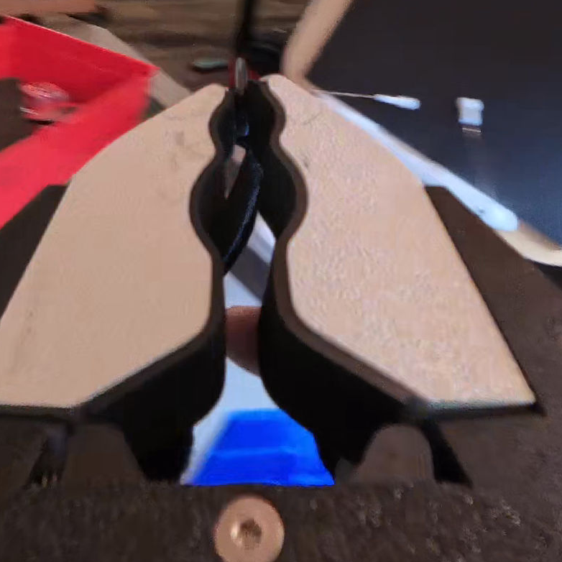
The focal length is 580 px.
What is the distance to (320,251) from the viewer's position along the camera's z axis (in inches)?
3.33

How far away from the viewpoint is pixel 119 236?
3.36 inches

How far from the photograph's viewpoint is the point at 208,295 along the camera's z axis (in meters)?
0.08

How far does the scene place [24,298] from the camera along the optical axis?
0.08 metres

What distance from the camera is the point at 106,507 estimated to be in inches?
2.26

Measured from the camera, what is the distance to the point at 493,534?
0.06 metres

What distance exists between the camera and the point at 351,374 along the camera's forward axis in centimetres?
7.2
